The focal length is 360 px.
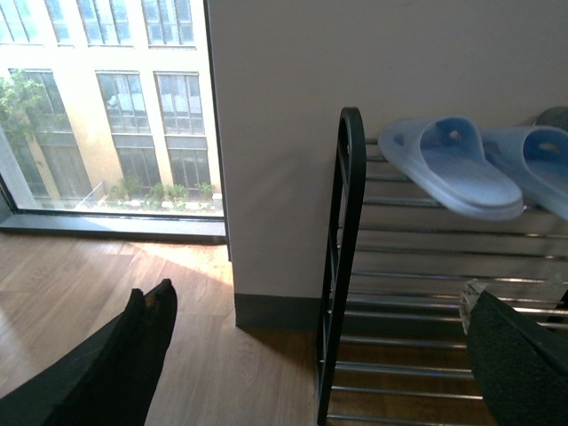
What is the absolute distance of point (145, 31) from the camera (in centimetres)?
76.9

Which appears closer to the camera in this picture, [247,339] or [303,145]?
[303,145]

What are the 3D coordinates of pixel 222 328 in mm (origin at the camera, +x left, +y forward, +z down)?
(136, 781, 244)

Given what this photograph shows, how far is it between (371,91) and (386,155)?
113mm

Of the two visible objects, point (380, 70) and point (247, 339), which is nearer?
point (380, 70)

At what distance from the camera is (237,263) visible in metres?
0.692

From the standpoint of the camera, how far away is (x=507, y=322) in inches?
3.10

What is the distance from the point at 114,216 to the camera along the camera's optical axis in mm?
1131

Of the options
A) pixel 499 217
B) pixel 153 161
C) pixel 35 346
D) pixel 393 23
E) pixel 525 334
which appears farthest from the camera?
pixel 153 161

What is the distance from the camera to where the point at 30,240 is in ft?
3.509

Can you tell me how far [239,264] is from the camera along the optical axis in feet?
2.288

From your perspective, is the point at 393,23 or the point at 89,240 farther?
the point at 89,240

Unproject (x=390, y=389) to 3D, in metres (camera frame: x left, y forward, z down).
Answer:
(-0.201, 0.660, 0.321)

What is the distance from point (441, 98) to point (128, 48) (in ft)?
2.287

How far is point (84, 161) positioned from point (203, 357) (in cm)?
68.4

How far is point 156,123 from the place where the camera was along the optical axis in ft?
3.055

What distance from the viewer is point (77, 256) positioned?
1003 mm

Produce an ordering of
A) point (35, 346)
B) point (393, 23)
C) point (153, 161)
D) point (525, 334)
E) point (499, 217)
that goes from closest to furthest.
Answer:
1. point (525, 334)
2. point (499, 217)
3. point (393, 23)
4. point (35, 346)
5. point (153, 161)

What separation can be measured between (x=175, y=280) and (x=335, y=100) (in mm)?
644

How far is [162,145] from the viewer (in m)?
0.970

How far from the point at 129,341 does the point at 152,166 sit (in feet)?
3.340

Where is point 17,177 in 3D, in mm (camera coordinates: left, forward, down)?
(820, 1079, -127)

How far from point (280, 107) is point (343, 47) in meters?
0.111
